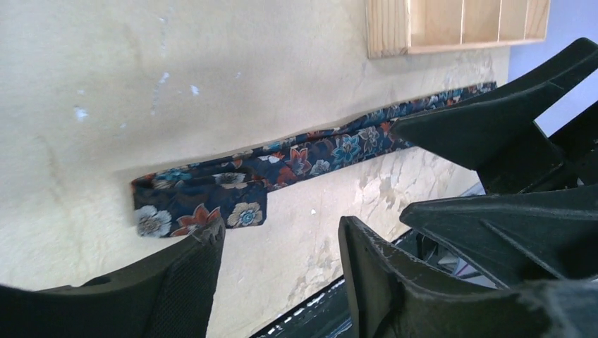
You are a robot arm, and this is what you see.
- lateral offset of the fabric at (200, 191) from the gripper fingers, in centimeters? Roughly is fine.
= 6 left
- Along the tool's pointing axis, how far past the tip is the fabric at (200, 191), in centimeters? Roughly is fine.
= 4
